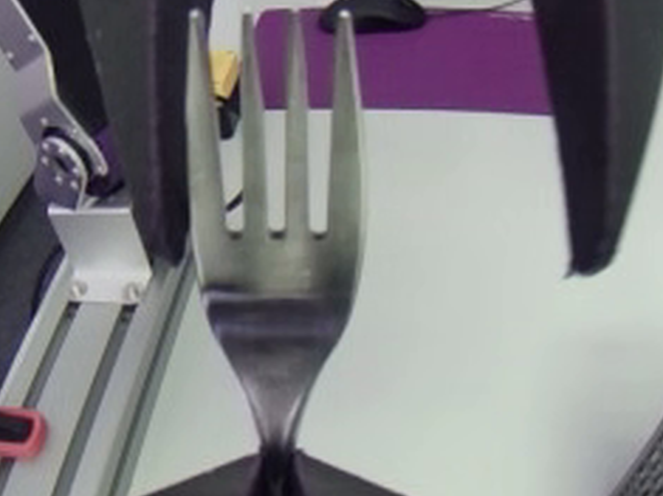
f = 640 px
Of the spot at pixel (x=624, y=395) and the fork at pixel (x=280, y=271), which is a longer way from the camera? Answer: the spot at pixel (x=624, y=395)
If I'm looking through this camera, how far away is the spot at pixel (x=145, y=266)? Answer: roughly 39.4 cm
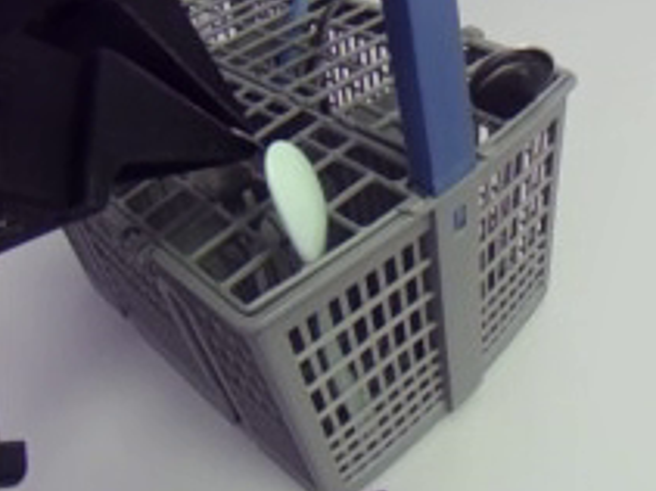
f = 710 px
Of the spot at pixel (x=240, y=365) and the green spoon at pixel (x=303, y=203), which is a longer way from the camera? Answer: the spot at pixel (x=240, y=365)
If I'm looking through this camera, how far away is the spot at pixel (x=4, y=309)? Answer: roughly 39.1 cm
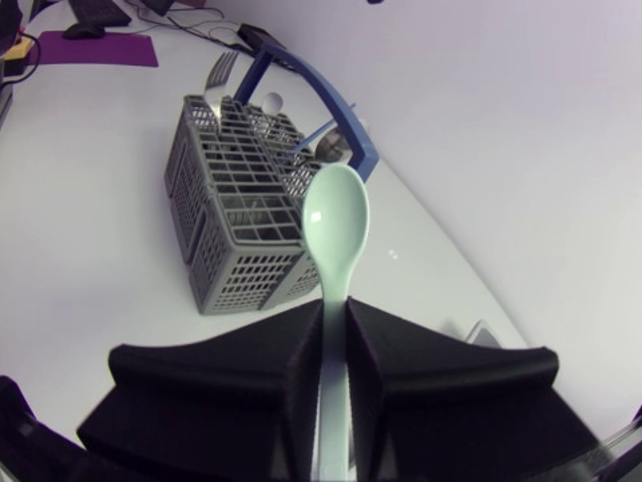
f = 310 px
Of the spot at pixel (x=292, y=35) and the spoon at pixel (x=339, y=226), which is a longer way from the camera? Answer: the spot at pixel (x=292, y=35)
If I'm looking through this camera, how far away is the basket at pixel (x=241, y=189)? Answer: roughly 25.3 cm
